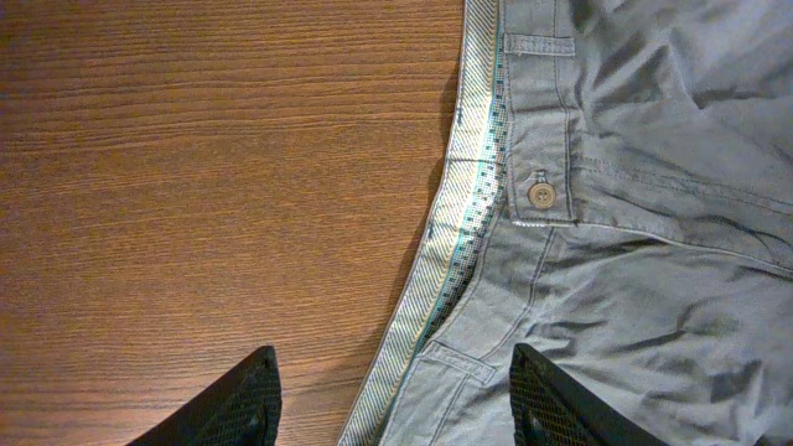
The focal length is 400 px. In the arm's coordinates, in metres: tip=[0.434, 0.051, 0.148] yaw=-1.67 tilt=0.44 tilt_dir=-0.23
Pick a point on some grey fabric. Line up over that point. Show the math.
Grey fabric: at (635, 278)
Going straight down, the gripper lands at: (381, 274)
Gap right in the image ≈ 0.167 m
Gap up in the image ≈ -0.003 m
Image right, in the arm's axes = (cos(yaw), sin(yaw)) = (cos(-1.67), sin(-1.67)) = (-0.099, -0.995)
Image up, in the arm's axes = (-sin(yaw), cos(yaw)) = (0.995, -0.099)
Move = gap right · image right + gap up · image up = 0.167 · (-0.099, -0.995) + (-0.003) · (0.995, -0.099) = (-0.020, -0.166) m
Target = tip + move = (0.434, 0.051) + (-0.020, -0.166) = (0.414, -0.115) m
Length of the move = √((-0.020)² + (-0.166)²) = 0.167 m
Already lined up (within 0.02 m)? 0.167 ≥ 0.02, so no
